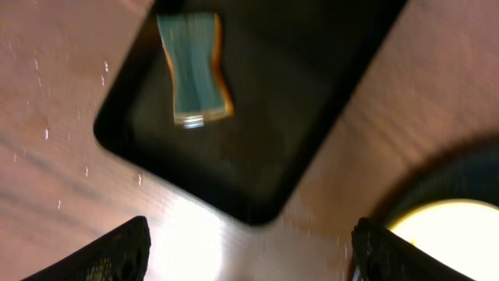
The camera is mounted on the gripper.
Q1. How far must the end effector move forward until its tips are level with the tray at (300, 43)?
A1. approximately 19.9 centimetres

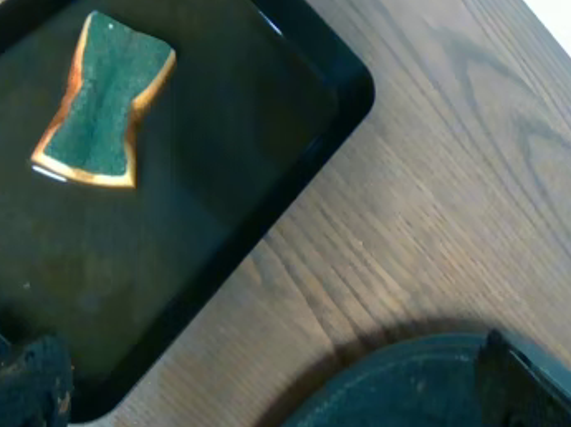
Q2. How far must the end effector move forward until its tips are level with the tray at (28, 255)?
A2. approximately 17.2 centimetres

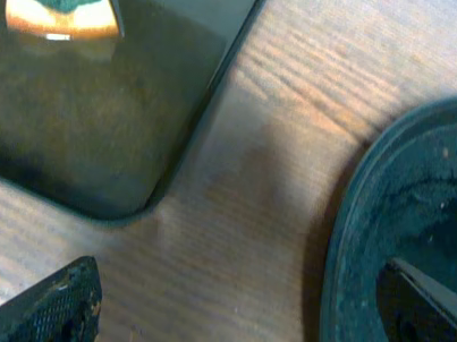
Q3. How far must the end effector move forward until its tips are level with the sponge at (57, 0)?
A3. approximately 13.7 centimetres

